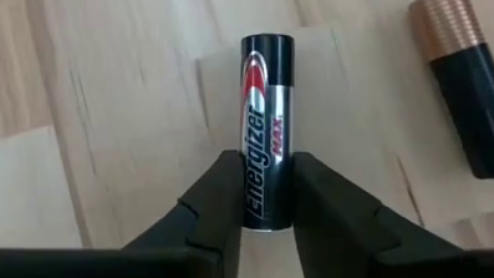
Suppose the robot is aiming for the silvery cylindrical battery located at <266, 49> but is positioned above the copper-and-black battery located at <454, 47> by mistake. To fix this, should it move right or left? left
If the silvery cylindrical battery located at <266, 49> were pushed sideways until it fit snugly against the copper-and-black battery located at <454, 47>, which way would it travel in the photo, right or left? right
